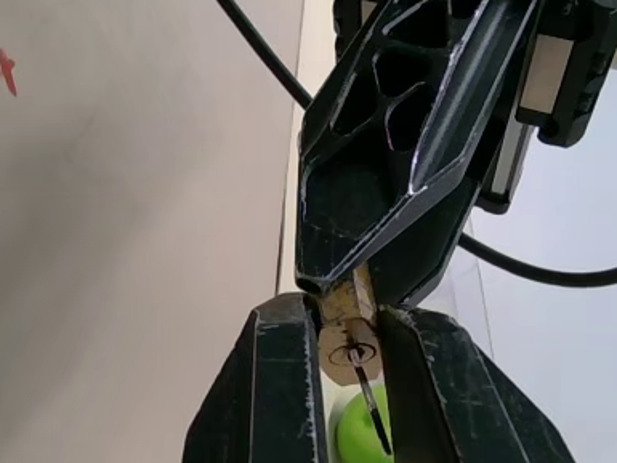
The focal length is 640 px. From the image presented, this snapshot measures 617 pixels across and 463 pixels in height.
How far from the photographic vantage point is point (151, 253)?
0.878 ft

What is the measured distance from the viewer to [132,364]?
24.0 centimetres

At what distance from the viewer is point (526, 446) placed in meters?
0.065

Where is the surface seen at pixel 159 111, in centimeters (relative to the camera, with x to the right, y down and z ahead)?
(-6.9, -5.5, 29.7)

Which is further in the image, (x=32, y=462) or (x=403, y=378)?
(x=32, y=462)

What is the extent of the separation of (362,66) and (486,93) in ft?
0.068

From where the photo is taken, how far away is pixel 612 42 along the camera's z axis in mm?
127

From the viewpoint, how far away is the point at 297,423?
0.066 metres

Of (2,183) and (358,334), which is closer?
(358,334)

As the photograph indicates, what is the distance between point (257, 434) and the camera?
65mm

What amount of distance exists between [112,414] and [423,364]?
0.176 metres

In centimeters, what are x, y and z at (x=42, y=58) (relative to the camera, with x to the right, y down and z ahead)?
(-9.5, -6.1, 22.8)

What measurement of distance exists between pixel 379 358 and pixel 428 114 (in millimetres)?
40

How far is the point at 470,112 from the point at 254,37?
0.458 feet

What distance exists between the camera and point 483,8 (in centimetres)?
10.6

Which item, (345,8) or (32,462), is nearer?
(345,8)

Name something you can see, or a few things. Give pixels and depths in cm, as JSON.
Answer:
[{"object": "thin key", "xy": [353, 351], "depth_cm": 10.4}]

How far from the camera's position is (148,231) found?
270mm
